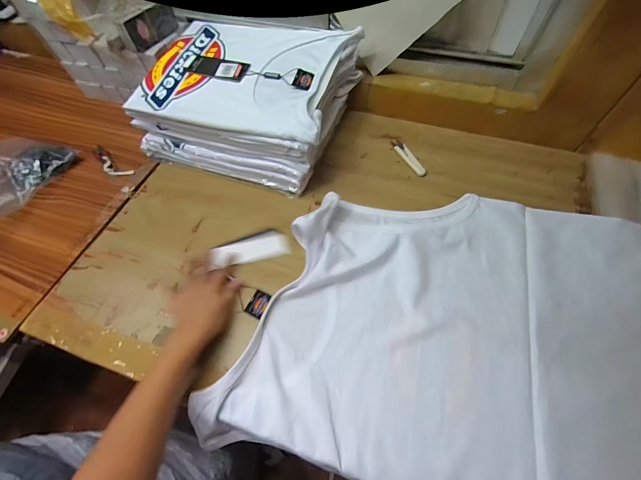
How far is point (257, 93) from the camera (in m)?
0.528
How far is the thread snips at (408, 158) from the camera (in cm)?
58.8
